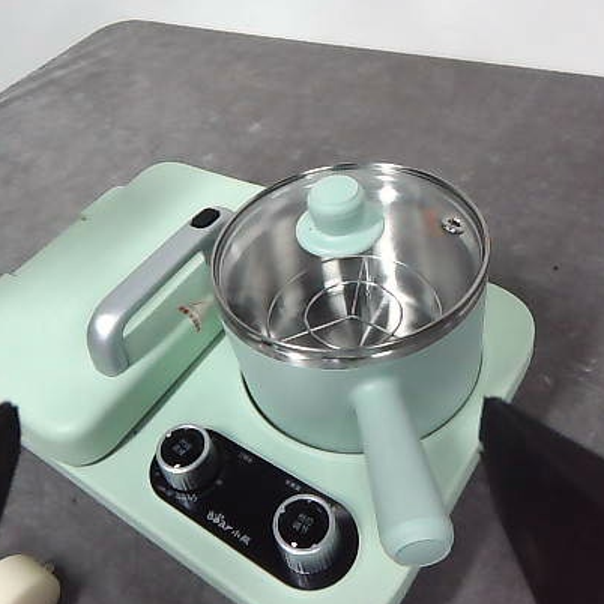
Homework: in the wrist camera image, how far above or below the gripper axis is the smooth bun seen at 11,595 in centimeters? 24.7 centimetres down.
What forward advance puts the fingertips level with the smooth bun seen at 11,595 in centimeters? Around 18.8 centimetres.
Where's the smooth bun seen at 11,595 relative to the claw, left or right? Left.
